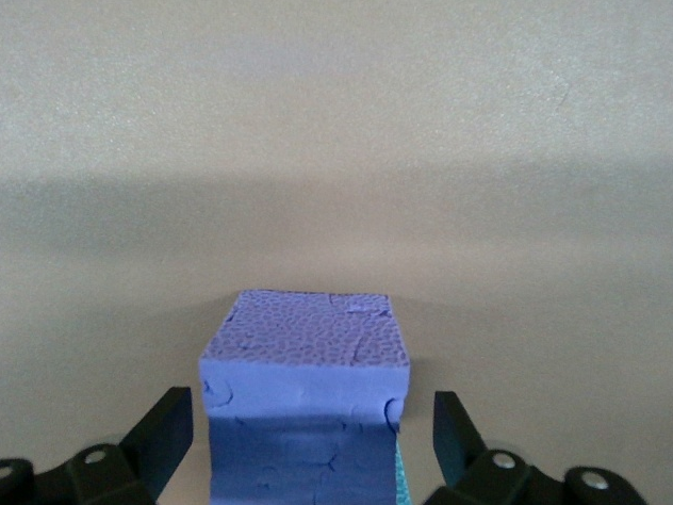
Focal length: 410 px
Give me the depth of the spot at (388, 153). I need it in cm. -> The camera is 15.6 centimetres from the spot at (388, 153).
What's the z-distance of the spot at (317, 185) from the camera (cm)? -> 15.9 centimetres, roughly.
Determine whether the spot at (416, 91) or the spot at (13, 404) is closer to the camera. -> The spot at (416, 91) is in front.
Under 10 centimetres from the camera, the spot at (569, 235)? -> no
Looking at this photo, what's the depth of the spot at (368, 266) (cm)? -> Somewhere near 16.6 centimetres.
